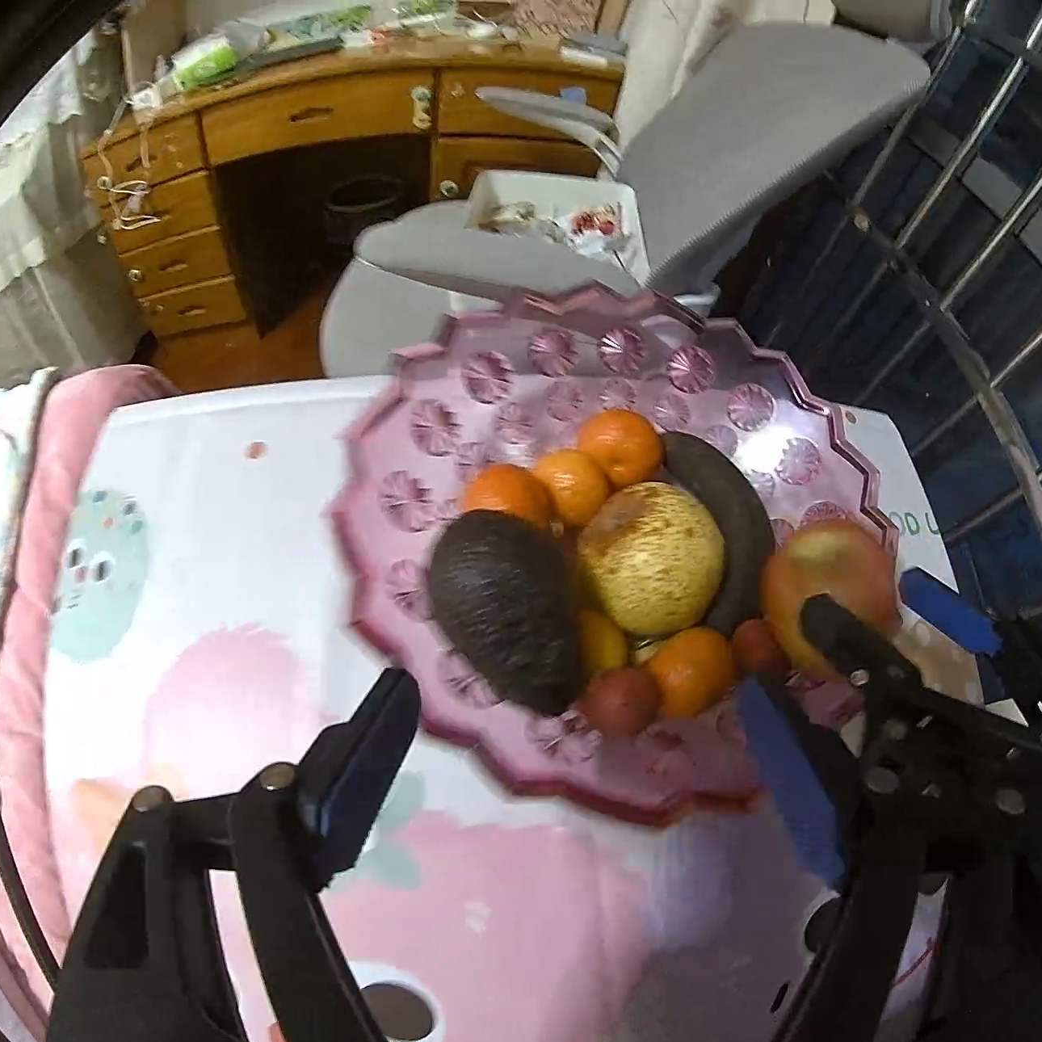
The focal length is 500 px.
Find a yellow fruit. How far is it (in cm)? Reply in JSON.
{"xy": [650, 552], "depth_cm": 19.9}
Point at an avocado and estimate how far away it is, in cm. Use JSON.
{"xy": [502, 596], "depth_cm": 16.2}
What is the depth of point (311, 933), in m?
0.042
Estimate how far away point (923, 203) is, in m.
0.380
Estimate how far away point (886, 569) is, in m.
0.178
